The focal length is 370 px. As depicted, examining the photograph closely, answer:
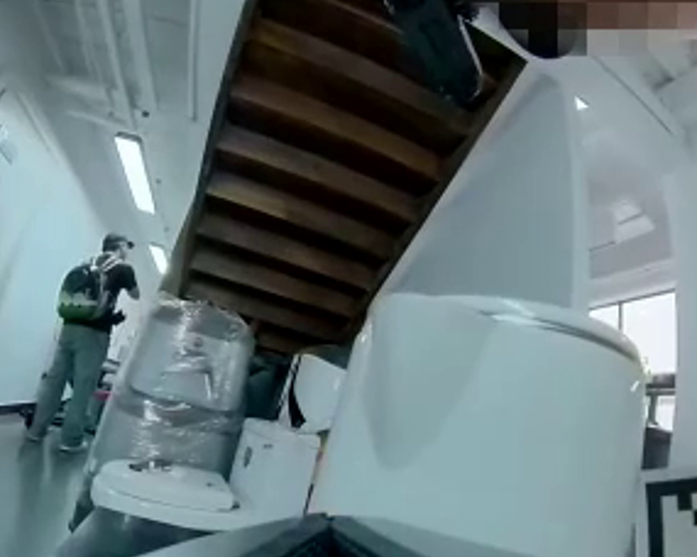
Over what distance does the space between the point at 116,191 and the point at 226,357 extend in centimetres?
347.4

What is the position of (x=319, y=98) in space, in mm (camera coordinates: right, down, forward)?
(-146, -955, 1883)

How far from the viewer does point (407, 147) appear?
6.577 feet

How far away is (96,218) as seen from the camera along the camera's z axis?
3.600 metres

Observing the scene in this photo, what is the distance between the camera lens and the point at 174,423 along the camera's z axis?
4.311ft

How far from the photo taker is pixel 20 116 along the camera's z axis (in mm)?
1906

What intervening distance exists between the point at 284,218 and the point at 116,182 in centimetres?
284.1

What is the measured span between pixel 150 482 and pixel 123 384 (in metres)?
0.526

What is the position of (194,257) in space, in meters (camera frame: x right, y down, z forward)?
(-1.043, -0.157, 2.397)

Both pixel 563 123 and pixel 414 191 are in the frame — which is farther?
pixel 414 191

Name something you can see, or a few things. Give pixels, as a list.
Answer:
- person [86,340]

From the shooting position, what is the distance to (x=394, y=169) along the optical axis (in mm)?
2082

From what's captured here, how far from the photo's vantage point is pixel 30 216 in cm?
235.9

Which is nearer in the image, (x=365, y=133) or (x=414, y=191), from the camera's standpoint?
(x=365, y=133)

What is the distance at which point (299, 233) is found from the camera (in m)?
2.381

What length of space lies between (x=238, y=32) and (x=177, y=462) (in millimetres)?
1901

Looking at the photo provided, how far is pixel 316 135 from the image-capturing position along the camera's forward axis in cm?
195.7
